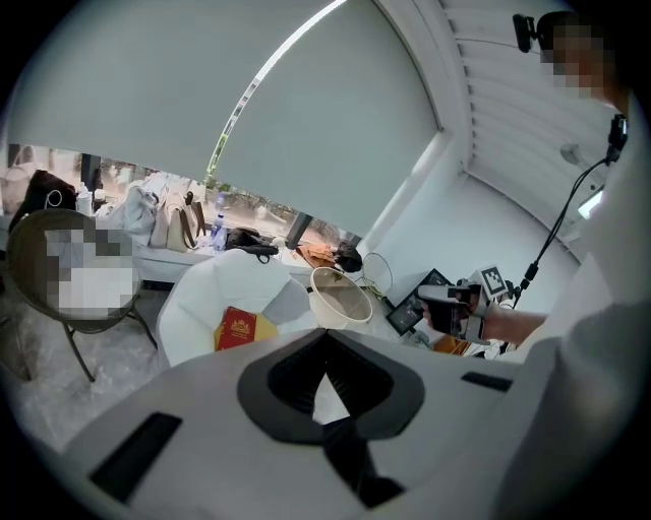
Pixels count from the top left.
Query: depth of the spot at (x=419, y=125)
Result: 126.4 cm.
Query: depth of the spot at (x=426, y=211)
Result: 217.1 cm.
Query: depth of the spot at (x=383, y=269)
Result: 233.2 cm.
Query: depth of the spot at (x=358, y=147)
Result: 113.9 cm.
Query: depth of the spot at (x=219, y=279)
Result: 71.1 cm.
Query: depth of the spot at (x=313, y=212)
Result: 135.2 cm.
